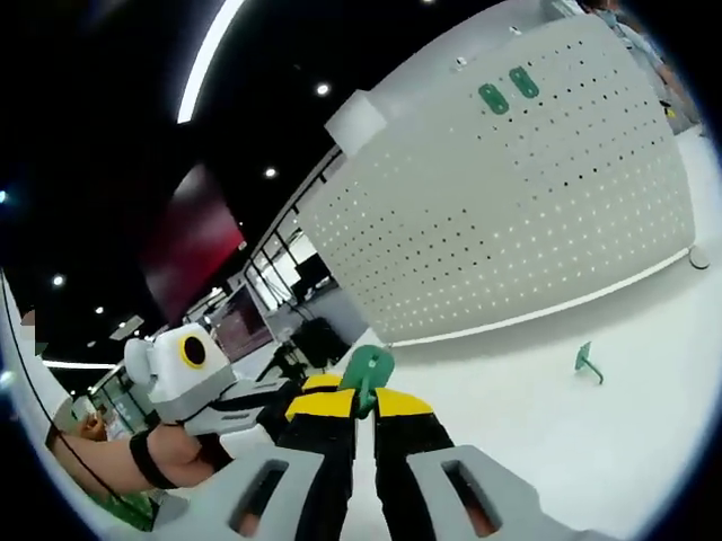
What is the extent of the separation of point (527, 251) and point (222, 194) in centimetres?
73.4

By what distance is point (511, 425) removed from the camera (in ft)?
0.618

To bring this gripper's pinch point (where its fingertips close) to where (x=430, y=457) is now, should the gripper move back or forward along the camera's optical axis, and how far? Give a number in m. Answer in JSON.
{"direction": "back", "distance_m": 0.076}

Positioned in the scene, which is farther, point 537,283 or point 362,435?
point 362,435

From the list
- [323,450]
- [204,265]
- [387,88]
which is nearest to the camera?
[323,450]

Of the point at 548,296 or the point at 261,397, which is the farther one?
the point at 548,296

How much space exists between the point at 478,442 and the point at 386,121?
9.174 ft

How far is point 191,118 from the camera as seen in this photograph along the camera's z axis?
1.153 metres

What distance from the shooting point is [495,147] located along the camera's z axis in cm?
23.6

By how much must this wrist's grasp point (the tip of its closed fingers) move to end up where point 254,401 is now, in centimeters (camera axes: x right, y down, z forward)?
(-9.2, 3.4, 1.6)

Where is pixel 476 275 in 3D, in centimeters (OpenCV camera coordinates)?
(17.4, -0.5, 34.4)

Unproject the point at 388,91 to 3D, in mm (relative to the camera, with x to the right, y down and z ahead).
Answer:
(288, -2272, 2231)

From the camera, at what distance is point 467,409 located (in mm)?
255

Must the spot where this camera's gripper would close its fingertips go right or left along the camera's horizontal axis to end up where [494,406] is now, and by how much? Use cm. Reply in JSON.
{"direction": "right", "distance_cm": 14.7}

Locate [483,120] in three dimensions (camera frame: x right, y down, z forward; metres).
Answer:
(0.150, -0.201, 0.224)

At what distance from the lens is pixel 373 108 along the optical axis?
2.196 meters

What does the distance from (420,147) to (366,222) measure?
0.165 metres

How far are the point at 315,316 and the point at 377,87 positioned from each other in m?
2.960

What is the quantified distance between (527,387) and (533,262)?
0.566 ft

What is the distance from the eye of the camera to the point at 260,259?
602.4 centimetres

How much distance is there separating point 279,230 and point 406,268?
17.707 feet

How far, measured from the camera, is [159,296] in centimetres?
71.3

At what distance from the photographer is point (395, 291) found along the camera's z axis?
17.90 inches

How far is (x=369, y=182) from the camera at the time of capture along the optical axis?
1.199ft

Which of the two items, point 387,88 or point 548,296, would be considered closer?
point 548,296

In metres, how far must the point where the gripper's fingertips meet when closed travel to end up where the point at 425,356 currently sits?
0.334

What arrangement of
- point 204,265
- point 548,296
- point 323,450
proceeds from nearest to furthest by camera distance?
point 323,450 → point 548,296 → point 204,265
